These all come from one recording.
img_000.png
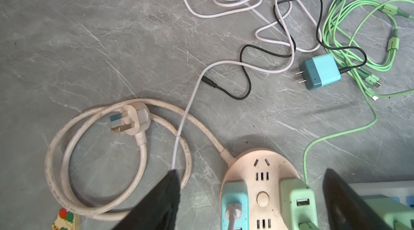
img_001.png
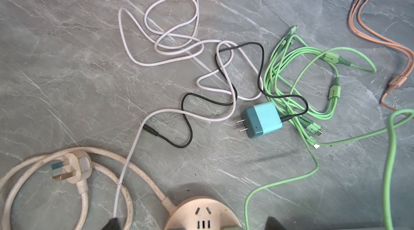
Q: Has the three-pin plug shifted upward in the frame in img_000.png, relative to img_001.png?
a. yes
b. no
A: a.
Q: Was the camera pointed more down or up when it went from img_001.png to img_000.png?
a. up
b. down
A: b.
